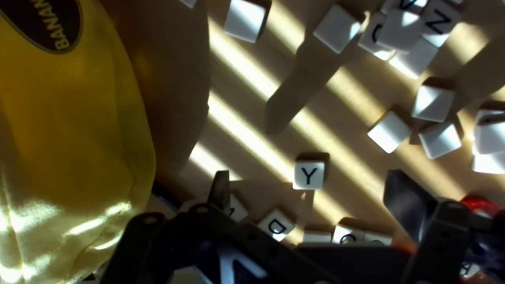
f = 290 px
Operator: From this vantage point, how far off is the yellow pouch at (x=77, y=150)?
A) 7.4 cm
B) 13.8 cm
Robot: B) 13.8 cm
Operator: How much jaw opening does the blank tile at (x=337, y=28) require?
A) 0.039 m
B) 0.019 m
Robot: B) 0.019 m
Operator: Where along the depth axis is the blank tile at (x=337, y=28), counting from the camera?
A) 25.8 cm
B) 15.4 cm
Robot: B) 15.4 cm
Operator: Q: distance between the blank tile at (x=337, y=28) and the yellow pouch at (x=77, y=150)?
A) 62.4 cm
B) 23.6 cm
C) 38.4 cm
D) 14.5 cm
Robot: D) 14.5 cm
